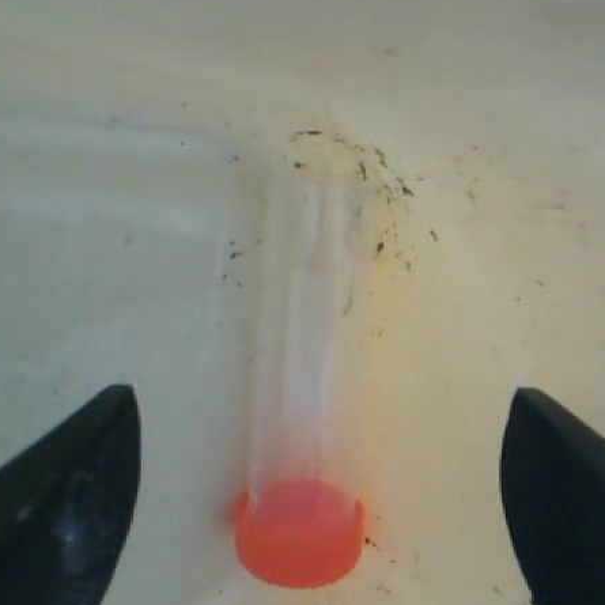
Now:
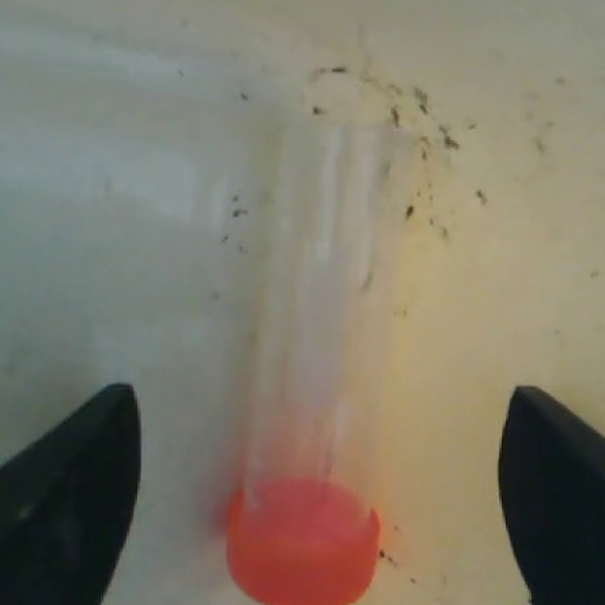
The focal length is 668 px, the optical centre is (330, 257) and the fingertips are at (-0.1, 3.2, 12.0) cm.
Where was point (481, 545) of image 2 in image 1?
[449, 528]
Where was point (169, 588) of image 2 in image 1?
[186, 575]
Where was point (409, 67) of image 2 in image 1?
[369, 131]
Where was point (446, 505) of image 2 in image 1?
[418, 495]
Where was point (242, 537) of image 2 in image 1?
[248, 531]
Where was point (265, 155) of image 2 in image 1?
[256, 205]
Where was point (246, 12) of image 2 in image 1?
[234, 92]
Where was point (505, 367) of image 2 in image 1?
[461, 378]
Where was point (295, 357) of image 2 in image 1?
[288, 374]
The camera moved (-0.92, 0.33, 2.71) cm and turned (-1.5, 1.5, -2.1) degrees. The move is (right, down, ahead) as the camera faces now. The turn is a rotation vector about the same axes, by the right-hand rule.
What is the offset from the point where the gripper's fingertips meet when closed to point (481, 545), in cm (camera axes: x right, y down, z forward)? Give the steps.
In image 1: (449, 528)
Lens distortion: small
Corrected for the turn = (449, 528) rotated by (1.5, -1.5, 2.1) degrees = (420, 511)
Disparity in x = 420 - 481 = -61 px
Pixels from centre = 420 - 330 = 90 px
Depth = (focal length × move right - pixels from centre × move ahead) / disparity = (668 × (-0.92) - 90 × 2.71) / (-61) = (-614.56 - 243.9) / (-61) = -858.46 / (-61) = 14.1 cm
Right of the camera = (x - centre x) × depth / focal length = (481 - 330) × 14.1 / 668 = 3.2 cm
Down from the camera = (y - centre y) × depth / focal length = (545 - 257) × 14.1 / 668 = 6.1 cm
Offset = (right, down, depth) - fingertips = (3.2, 6.1, 14.1) - (-0.1, 3.2, 12.0) = (3.3, 2.9, 2.1) cm
Would the fingertips close on that exact spot? no
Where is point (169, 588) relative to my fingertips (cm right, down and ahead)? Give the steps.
In image 1: (186, 575)
Lens distortion: small
Corrected for the turn = (186, 575) rotated by (1.5, -1.5, 2.1) degrees = (158, 550)
Disparity in y = 550 - 588 = -38 px
Pixels from centre = 550 - 257 = 293 px
Depth = (focal length × move down - pixels from centre × move ahead) / disparity = (668 × 0.33 - 293 × 2.71) / (-38) = (220.44 - 794.03) / (-38) = -573.59 / (-38) = 15.1 cm
Right of the camera = (x - centre x) × depth / focal length = (169 - 330) × 15.1 / 668 = -3.6 cm
Down from the camera = (y - centre y) × depth / focal length = (588 - 257) × 15.1 / 668 = 7.5 cm
Offset = (right, down, depth) - fingertips = (-3.6, 7.5, 15.1) - (-0.1, 3.2, 12.0) = (-3.5, 4.3, 3.1) cm
Would the fingertips close on that exact spot? no
